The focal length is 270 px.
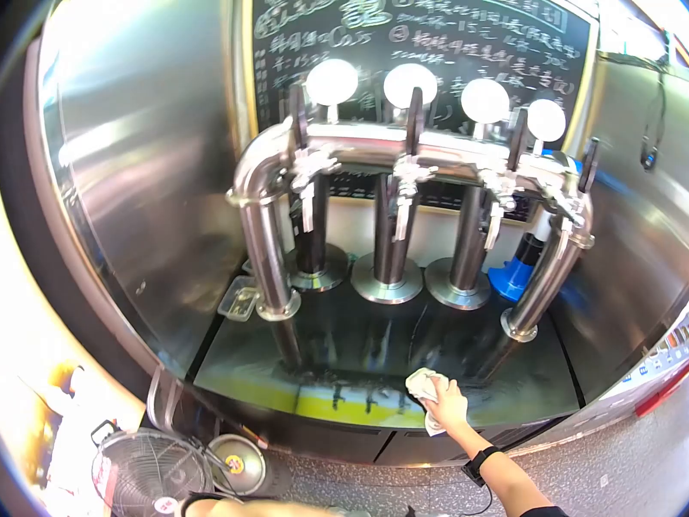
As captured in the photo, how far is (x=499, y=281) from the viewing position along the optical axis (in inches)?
35.09

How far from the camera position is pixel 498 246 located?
1.00 metres

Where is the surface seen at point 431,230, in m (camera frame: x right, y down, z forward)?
(0.353, -0.115, 1.035)

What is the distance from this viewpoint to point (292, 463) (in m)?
1.13

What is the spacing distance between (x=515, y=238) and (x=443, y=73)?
704mm

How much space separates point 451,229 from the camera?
1023 mm

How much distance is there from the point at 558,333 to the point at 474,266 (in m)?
0.41

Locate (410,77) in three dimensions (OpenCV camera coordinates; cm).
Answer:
(10.6, -30.9, 36.3)

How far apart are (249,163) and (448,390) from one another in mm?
681

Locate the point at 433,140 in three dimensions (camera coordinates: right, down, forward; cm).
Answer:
(19.8, -26.8, 53.4)

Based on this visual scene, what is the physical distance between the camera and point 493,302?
1.22 metres

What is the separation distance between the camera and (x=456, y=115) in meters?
0.68

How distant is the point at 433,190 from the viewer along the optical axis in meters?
0.88

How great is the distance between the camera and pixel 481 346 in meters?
1.07

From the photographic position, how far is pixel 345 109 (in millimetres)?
733
